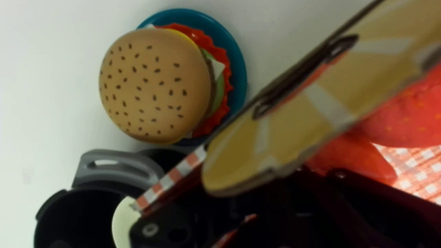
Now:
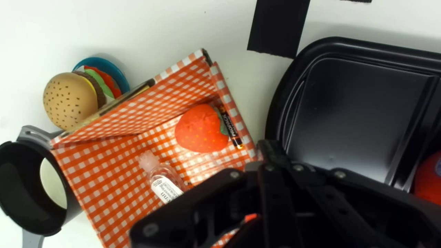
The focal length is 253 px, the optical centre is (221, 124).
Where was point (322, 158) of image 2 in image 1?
out of view
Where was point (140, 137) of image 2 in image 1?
hidden
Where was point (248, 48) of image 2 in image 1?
out of view
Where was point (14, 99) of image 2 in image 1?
[36, 133]
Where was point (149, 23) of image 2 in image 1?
out of view
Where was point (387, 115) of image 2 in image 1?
out of view
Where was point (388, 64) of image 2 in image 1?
out of view
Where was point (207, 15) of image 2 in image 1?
out of view
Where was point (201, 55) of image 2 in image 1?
out of view
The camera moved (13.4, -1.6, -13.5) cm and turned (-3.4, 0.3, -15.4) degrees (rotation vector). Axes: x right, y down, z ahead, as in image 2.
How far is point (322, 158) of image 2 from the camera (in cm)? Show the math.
Same point in image 1: out of view, so can't triangulate
Depth by eye: about 26.3 cm
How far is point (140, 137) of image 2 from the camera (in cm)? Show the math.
Same point in image 1: hidden, so can't triangulate
Depth by eye: about 31.9 cm
